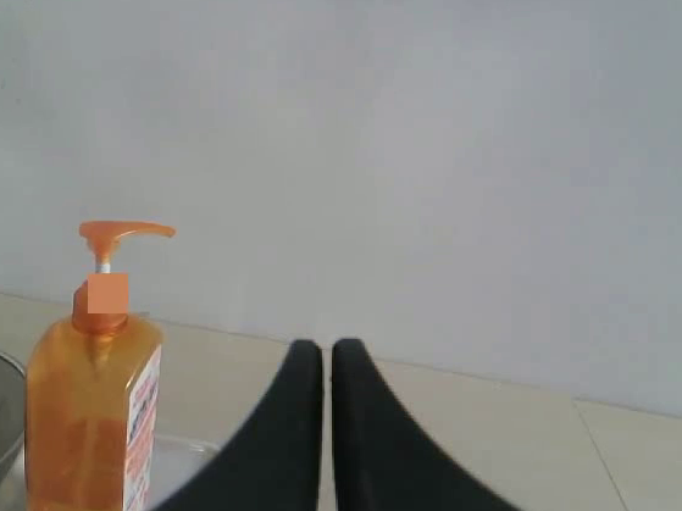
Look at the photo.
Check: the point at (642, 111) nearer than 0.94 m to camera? yes
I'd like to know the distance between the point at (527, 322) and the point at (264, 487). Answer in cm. 76.2 cm
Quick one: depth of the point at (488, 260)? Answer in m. 0.750 m
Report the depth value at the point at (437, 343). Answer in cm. 81.0 cm
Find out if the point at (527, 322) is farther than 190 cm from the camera no
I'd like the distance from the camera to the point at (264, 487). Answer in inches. 2.8 in
